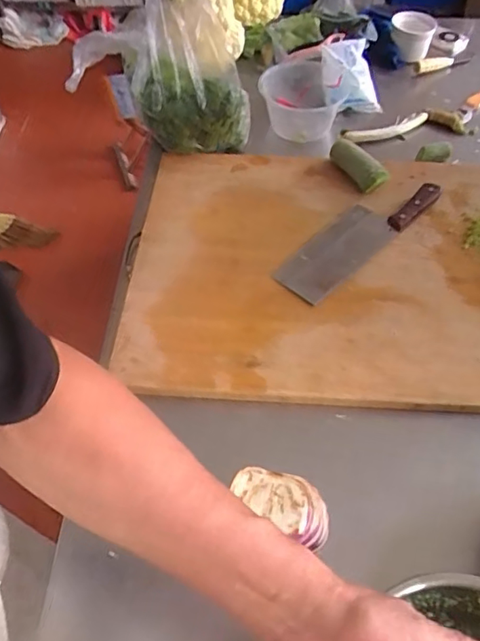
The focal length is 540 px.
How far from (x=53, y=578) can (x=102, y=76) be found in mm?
2072

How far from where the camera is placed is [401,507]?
64.1 cm

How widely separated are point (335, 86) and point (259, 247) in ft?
1.49

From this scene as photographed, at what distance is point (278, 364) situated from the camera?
71.9 centimetres

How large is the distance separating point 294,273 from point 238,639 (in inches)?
20.56

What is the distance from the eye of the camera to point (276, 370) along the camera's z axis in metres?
0.72

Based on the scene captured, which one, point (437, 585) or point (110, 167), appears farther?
point (110, 167)

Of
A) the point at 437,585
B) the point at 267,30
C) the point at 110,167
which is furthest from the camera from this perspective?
the point at 110,167

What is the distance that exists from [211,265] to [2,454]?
1.704 feet

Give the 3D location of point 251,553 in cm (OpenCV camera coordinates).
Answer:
(0.8, 15.4, 34.7)

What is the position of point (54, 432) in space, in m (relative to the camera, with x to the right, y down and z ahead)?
(-0.119, 0.072, 0.343)

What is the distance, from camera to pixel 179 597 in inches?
29.20

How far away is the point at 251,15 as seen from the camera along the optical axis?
127.6 cm

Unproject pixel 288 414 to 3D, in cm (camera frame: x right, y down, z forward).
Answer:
(6.5, 12.6, 70.9)

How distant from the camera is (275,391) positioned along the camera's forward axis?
0.70 meters

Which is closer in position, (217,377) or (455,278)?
(217,377)

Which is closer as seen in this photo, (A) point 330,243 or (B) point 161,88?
(A) point 330,243

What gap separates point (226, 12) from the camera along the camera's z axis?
3.806 feet

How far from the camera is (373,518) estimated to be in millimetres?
644

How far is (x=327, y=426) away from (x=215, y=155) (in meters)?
0.57

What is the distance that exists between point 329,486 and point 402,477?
91 mm

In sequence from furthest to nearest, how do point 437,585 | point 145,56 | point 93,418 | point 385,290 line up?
point 145,56
point 385,290
point 437,585
point 93,418

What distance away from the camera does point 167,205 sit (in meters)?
0.91
